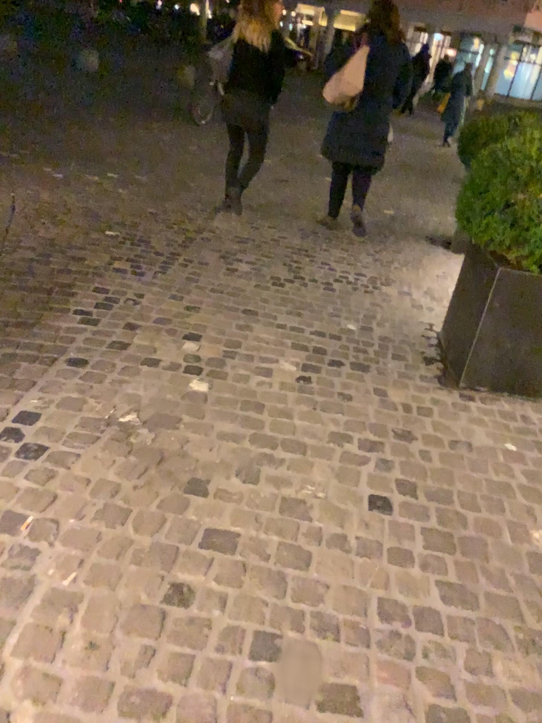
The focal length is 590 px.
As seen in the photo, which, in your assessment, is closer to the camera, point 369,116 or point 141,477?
point 141,477

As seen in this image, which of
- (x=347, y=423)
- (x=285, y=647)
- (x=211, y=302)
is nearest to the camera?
(x=285, y=647)

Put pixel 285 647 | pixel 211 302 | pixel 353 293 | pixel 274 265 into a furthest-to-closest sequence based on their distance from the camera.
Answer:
pixel 274 265, pixel 353 293, pixel 211 302, pixel 285 647

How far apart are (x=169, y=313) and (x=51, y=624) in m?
1.88

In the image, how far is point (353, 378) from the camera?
2709 millimetres

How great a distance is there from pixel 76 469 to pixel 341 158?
3570mm

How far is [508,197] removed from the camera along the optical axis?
8.20ft

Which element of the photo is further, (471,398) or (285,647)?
(471,398)

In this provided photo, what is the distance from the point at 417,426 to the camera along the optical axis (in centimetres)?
241

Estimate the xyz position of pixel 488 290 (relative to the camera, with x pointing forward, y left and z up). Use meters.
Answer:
(2.59, -0.95, 0.27)

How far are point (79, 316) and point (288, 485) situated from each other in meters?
1.48

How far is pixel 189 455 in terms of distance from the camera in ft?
6.66

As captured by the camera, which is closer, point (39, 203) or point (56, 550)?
point (56, 550)

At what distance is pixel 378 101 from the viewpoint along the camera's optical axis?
4.49 meters

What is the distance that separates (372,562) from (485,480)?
68 centimetres

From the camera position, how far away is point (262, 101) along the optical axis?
4.69m

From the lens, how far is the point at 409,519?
1890 millimetres

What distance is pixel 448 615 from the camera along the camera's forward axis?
61.7 inches

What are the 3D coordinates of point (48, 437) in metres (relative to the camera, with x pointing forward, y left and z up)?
(2.01, 0.75, -0.28)

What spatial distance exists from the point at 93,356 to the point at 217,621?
1426 mm

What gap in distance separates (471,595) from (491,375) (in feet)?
4.27

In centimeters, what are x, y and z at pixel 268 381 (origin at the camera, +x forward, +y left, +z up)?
(257, 1, -12)

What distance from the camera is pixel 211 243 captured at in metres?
4.26
